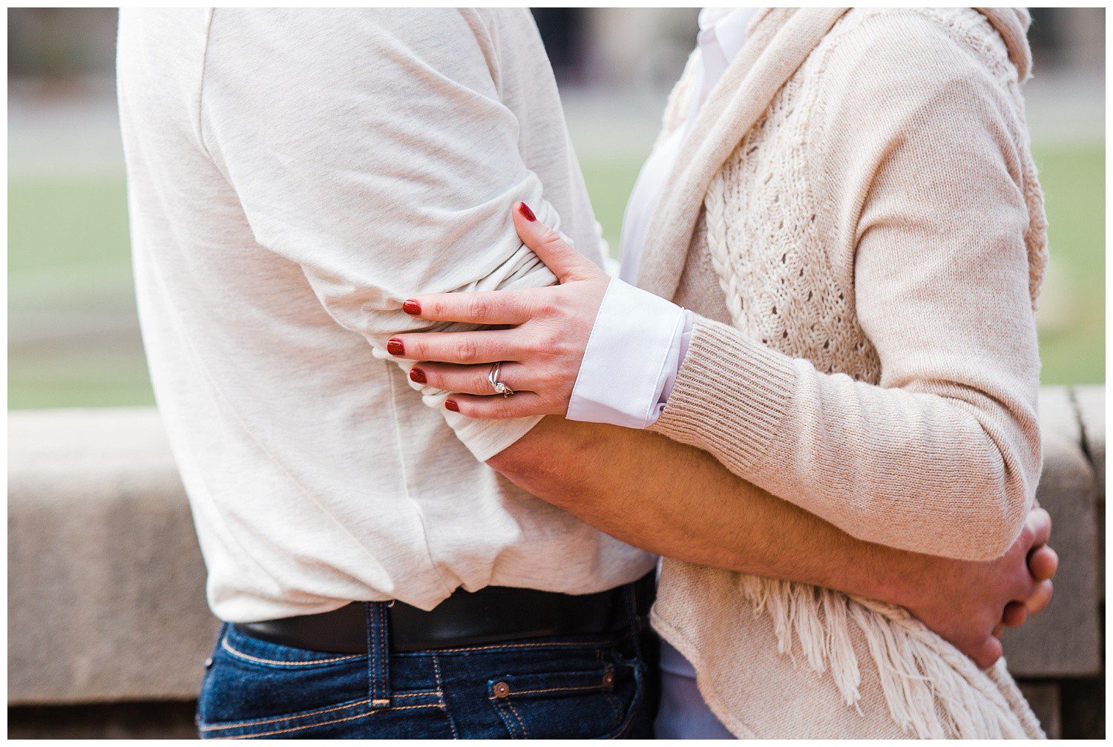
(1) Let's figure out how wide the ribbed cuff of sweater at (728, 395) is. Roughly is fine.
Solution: ~4 inches
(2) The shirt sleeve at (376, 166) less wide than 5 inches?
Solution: no
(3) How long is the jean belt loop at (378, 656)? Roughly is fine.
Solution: ~3 inches
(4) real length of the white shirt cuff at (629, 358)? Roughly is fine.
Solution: ~4 inches
